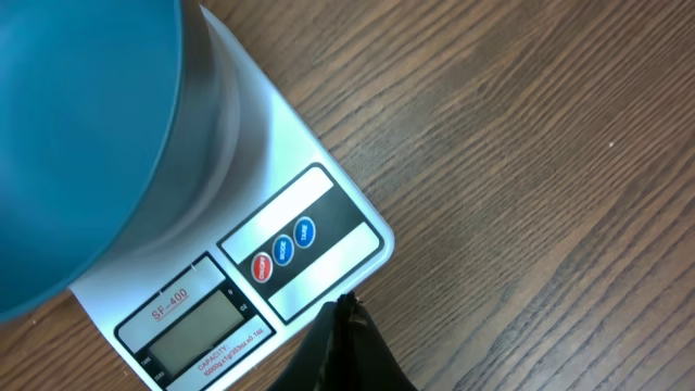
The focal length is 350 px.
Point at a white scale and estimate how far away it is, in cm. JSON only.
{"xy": [197, 303], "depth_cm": 18.2}
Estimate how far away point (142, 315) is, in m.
0.183
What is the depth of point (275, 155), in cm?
17.8
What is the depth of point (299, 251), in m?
0.180
